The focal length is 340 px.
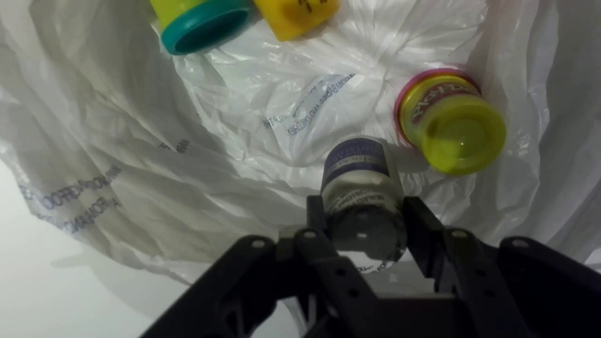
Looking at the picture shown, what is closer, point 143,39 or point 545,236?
point 545,236

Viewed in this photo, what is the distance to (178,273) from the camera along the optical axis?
0.16m

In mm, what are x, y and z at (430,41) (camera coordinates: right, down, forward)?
(73, -74, 195)

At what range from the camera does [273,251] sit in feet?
0.39

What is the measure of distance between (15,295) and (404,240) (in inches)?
14.84

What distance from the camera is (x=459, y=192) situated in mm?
214

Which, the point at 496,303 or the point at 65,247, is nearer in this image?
the point at 496,303

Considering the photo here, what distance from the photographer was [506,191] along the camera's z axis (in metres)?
0.18

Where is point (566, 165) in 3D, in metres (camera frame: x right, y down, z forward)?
(0.130, -0.003, 0.171)

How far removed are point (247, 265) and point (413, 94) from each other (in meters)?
0.14

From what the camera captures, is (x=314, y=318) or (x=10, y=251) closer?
(x=314, y=318)

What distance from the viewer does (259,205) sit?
0.22m

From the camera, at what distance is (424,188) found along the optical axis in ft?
0.75

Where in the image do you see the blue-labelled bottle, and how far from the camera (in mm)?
[358,180], 170 mm

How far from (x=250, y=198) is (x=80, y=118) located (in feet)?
0.34

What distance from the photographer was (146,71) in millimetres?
211

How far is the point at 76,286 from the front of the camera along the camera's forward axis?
1.043ft

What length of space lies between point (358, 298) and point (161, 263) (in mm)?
108
